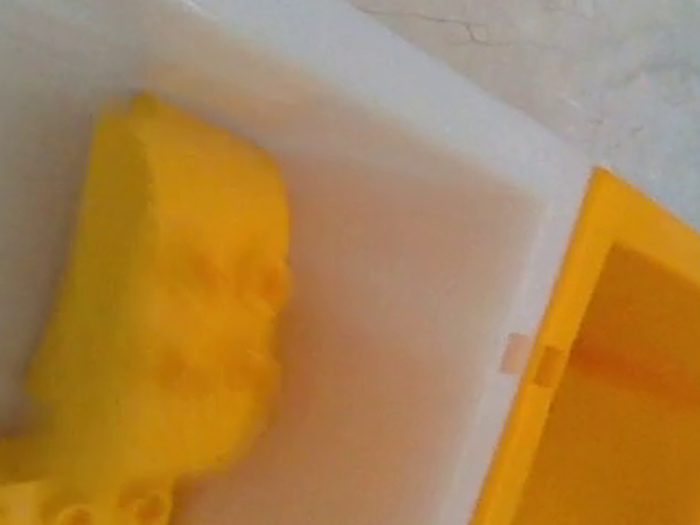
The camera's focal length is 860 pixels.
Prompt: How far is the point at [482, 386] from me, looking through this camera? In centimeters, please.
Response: about 14.3 centimeters

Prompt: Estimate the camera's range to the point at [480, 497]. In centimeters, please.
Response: about 14.7 centimeters

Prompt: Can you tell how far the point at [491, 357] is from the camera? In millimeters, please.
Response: about 143 millimeters

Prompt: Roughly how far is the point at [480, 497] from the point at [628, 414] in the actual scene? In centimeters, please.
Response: about 11.9 centimeters

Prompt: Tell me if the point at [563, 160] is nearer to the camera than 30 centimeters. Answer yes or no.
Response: yes

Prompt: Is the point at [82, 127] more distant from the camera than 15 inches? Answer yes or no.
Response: no

